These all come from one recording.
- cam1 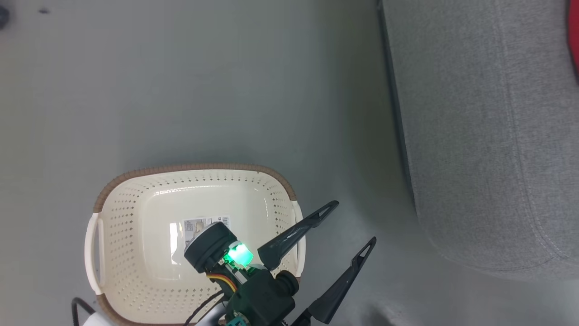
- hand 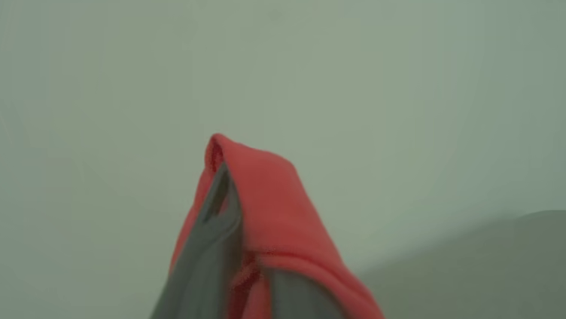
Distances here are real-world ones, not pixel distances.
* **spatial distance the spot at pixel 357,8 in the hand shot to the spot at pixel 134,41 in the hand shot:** 24.4 centimetres
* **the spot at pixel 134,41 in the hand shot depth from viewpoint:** 31.9 centimetres
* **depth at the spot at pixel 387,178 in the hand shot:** 52.5 centimetres
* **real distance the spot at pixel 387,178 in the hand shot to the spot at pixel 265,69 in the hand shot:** 24.8 centimetres
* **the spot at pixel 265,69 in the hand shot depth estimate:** 38.9 centimetres
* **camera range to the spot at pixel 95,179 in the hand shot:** 34.1 centimetres
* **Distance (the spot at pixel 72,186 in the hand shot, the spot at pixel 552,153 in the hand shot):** 85.3 centimetres
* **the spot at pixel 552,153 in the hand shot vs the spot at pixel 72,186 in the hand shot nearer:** the spot at pixel 72,186 in the hand shot
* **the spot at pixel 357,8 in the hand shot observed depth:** 41.4 centimetres
